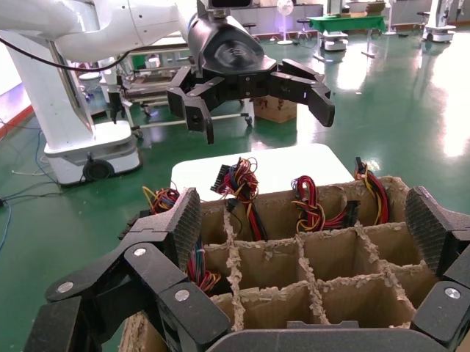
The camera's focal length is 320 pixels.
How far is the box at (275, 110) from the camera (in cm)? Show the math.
Physical size ≈ 47.4 cm
Opposite edges: (254, 105), (296, 115)
Size in the image = √((296 - 254)² + (115 - 105)²) = 43 px
Depth = focal length · physical size / size in the image = 320 · 47.4 / 43 = 352.7 cm
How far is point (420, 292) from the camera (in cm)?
42.4
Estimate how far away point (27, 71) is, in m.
2.086
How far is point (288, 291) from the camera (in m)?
0.384
